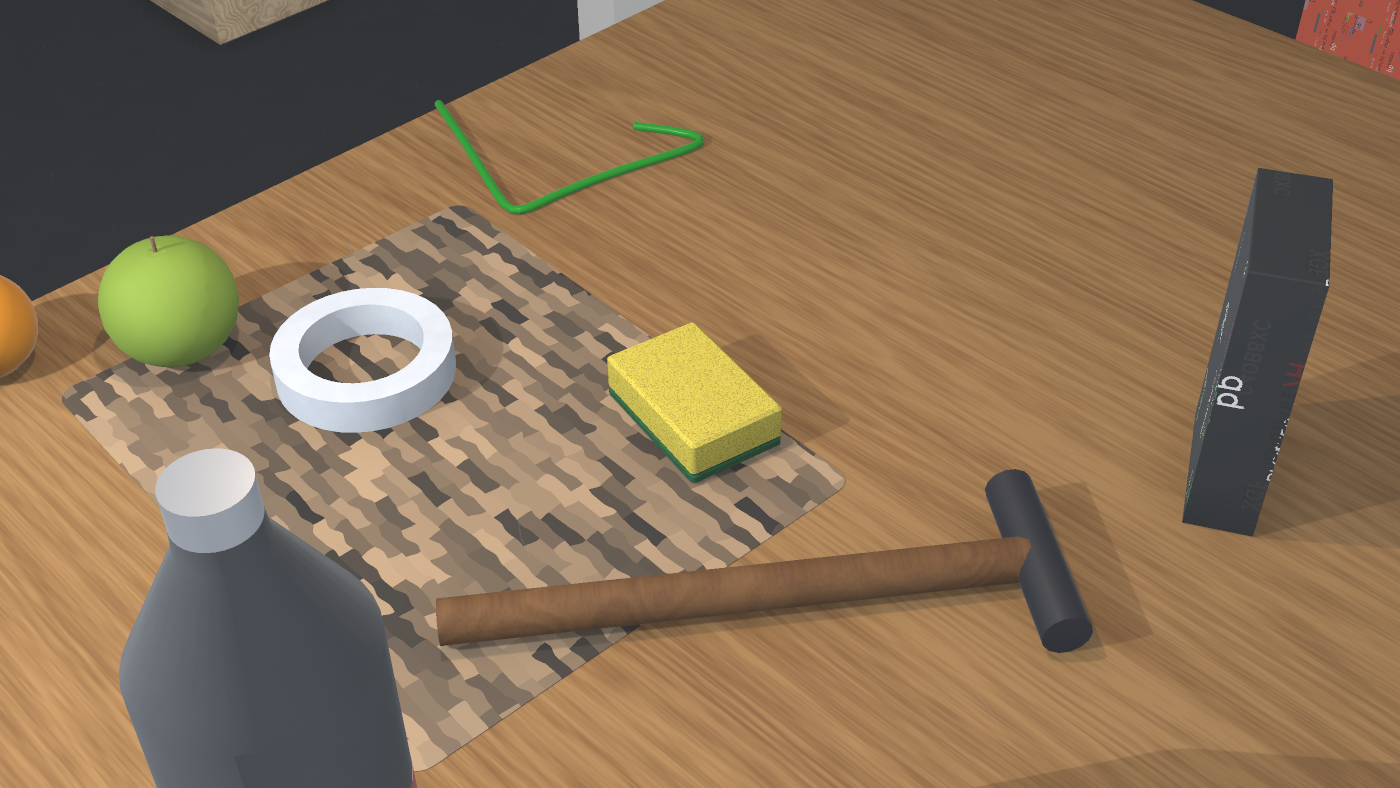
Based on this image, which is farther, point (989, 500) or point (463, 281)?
point (463, 281)

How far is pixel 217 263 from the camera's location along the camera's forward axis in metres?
1.007

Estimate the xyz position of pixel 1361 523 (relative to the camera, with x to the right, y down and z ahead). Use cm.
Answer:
(36.9, 7.2, 91.9)

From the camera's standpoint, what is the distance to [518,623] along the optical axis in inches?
33.23

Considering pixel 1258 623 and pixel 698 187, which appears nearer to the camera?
pixel 1258 623

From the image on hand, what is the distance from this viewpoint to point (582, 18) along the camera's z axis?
88.93 inches

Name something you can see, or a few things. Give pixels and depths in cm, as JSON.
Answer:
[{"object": "sponge", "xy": [694, 402], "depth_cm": 95.4}]

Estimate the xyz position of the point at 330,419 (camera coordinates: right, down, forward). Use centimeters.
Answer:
(-21.9, 1.5, 97.7)

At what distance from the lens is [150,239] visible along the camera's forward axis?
98.5 centimetres

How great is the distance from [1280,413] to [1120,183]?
360 mm

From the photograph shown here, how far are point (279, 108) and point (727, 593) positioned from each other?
188.0 centimetres

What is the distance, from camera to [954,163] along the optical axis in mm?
1196

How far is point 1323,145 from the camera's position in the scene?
1210 mm

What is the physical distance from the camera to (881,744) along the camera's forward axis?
0.808m

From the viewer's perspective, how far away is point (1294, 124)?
123.2 centimetres

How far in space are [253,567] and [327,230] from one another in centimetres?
65.8

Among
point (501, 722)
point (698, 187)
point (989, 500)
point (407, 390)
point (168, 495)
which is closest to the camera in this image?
point (168, 495)

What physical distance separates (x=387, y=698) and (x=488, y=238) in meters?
0.604
